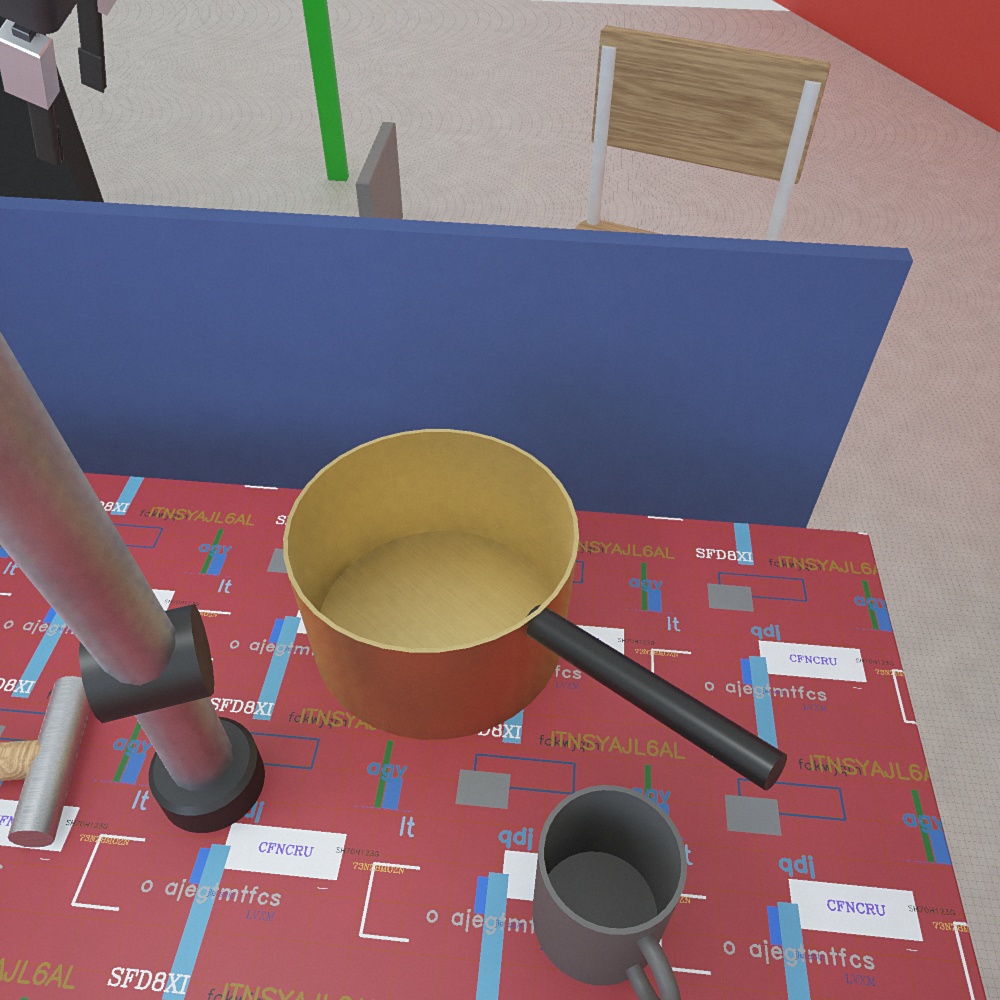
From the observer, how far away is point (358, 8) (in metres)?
4.134

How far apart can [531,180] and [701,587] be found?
2563mm

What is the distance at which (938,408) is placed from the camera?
2.187 metres

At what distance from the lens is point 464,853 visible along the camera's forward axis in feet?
1.827

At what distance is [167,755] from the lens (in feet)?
1.688

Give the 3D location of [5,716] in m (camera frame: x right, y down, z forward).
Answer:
(-0.353, 0.154, 0.621)

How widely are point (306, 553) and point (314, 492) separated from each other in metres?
0.046

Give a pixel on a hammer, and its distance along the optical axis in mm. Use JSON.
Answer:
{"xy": [46, 765], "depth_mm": 567}

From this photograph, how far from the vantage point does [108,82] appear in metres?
3.523

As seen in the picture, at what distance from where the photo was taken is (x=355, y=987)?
0.504 meters

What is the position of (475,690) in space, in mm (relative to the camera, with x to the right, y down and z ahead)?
(-16, 124, 569)

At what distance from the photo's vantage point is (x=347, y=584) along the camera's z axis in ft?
2.291

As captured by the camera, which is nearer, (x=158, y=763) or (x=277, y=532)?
(x=158, y=763)

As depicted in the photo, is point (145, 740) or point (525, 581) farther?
point (525, 581)

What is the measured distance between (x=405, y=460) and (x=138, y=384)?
1.284 feet

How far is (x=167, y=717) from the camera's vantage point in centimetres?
48.3

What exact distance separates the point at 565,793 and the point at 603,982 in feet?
0.385

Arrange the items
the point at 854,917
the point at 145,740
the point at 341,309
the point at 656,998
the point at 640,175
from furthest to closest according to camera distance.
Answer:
the point at 640,175 → the point at 341,309 → the point at 145,740 → the point at 854,917 → the point at 656,998
